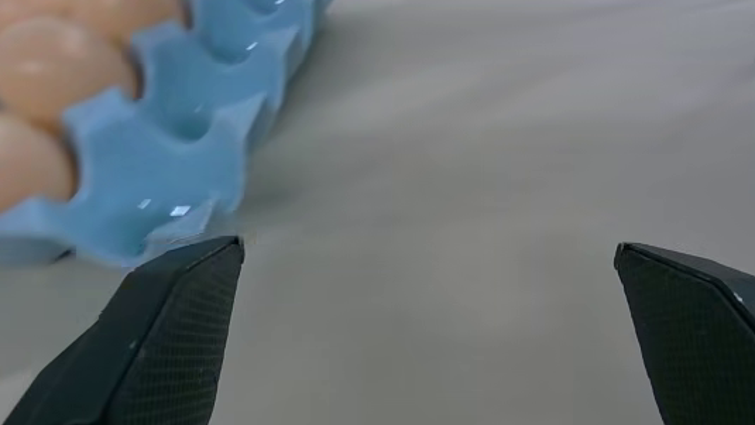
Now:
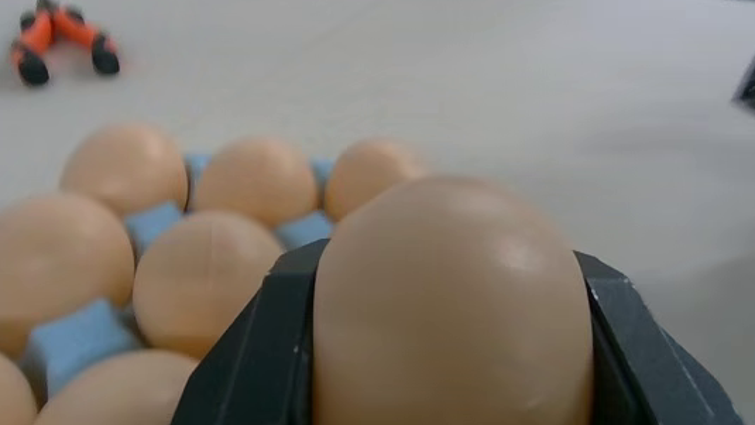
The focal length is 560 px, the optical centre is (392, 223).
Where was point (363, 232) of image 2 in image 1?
moved
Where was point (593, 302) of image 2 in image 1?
on the gripper
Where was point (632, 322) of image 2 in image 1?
on the gripper
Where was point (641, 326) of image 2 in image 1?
on the gripper
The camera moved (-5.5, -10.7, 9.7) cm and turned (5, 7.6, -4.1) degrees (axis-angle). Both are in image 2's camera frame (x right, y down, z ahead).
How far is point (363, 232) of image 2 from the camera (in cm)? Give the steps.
Same point in image 1: it moved, so can't triangulate
Depth by eye ~ 7.4 cm
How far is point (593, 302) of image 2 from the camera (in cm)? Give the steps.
Same point in image 1: it moves with the camera, so can't triangulate
Depth by eye ~ 7.5 cm
